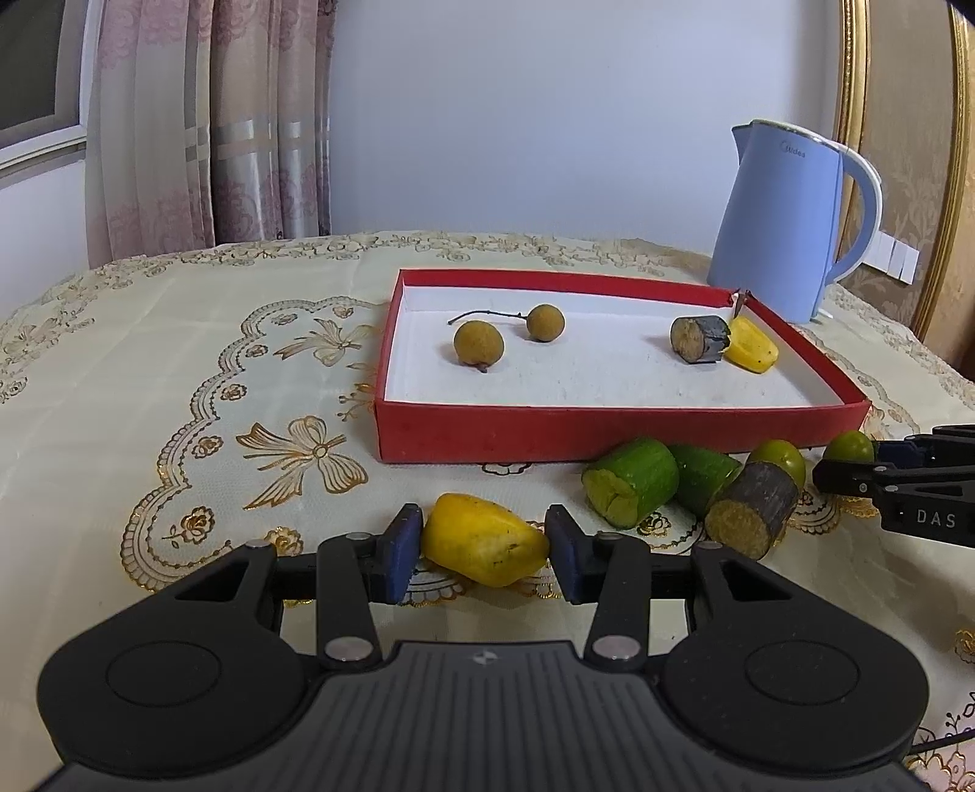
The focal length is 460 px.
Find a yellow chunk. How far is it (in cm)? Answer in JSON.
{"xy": [472, 537], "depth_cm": 13.8}
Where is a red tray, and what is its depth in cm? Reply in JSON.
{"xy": [610, 383], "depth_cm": 28.5}
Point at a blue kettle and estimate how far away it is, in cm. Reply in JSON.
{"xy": [780, 226], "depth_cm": 40.9}
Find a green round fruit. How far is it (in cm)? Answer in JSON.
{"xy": [780, 452], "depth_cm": 19.1}
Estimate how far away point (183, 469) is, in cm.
19.4
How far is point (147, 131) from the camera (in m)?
0.518
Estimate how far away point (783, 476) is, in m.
0.171
